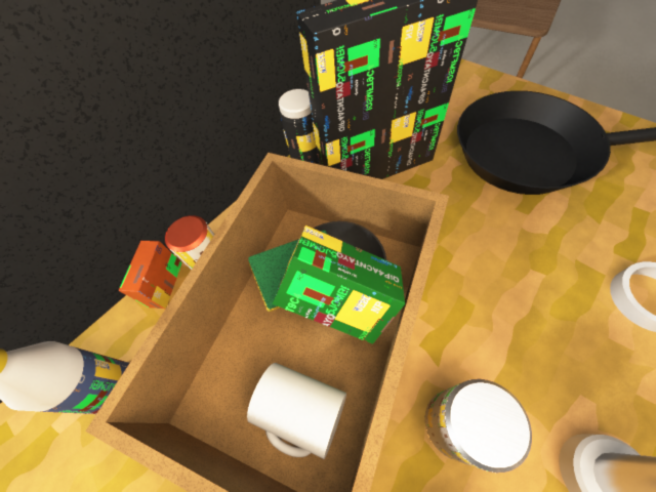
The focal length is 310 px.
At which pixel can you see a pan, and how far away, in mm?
[536, 141], 584 mm

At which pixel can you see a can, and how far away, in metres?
[480, 425], 0.281 metres

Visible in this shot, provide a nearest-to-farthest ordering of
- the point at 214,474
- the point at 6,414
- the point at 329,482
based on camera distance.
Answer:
1. the point at 214,474
2. the point at 329,482
3. the point at 6,414

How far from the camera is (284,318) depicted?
1.496ft

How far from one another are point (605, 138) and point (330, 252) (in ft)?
1.722

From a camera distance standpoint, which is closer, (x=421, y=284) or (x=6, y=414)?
(x=421, y=284)

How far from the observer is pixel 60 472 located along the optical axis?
385mm

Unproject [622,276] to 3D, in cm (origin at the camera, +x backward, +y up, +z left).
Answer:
(-42.6, -4.1, -39.9)

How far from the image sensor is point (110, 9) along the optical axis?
1.812 feet

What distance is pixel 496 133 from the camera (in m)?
0.603

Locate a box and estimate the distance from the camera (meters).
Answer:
(381, 79), 0.403 meters

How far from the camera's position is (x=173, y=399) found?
39.3 centimetres

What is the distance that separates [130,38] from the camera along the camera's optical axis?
597 mm

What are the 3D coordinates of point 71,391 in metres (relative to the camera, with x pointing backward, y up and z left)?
(-0.318, -0.147, 0.259)

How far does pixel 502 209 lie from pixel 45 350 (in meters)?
0.626

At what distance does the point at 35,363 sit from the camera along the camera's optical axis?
29.3 cm

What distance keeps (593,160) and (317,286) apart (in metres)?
0.525

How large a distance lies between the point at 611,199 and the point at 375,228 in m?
0.391

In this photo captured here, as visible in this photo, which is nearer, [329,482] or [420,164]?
[329,482]

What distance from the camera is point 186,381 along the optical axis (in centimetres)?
40.8
